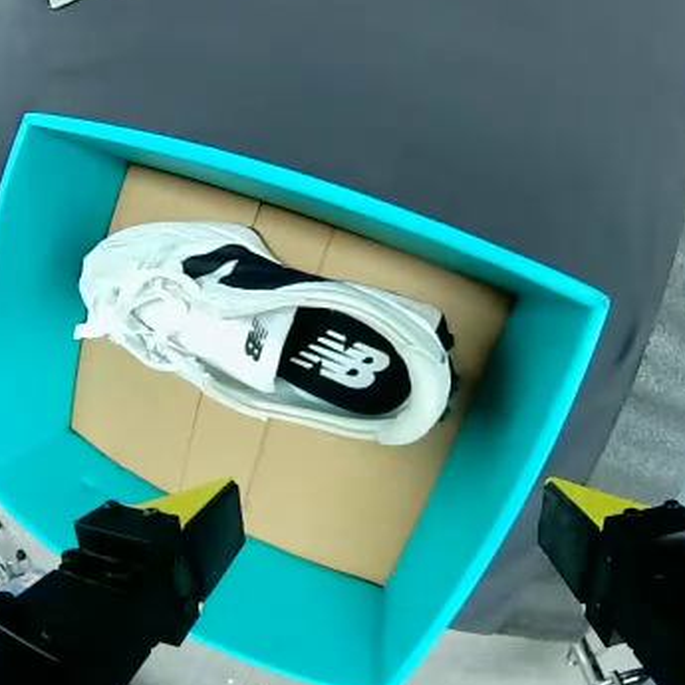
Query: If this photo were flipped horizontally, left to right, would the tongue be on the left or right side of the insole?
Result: right
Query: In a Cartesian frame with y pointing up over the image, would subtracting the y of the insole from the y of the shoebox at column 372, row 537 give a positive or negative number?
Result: negative
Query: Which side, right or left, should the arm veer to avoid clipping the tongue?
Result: right
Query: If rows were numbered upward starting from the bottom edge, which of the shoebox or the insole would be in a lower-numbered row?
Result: the shoebox
